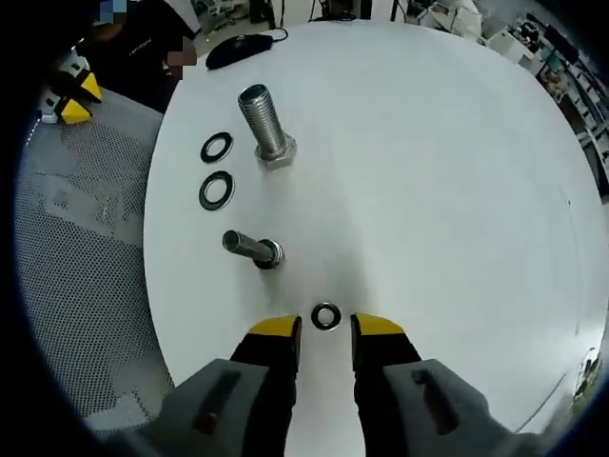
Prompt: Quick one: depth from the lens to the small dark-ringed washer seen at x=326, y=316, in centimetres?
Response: 12.1 centimetres.

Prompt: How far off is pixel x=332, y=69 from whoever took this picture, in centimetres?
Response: 18.3 centimetres.

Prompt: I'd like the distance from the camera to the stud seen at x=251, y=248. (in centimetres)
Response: 8.5 centimetres.

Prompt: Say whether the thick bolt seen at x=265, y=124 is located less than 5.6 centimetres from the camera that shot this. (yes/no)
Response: No.

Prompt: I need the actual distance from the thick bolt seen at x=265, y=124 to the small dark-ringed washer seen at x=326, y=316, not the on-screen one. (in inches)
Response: 5.0 inches.

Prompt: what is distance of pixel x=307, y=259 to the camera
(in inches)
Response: 5.2 inches.

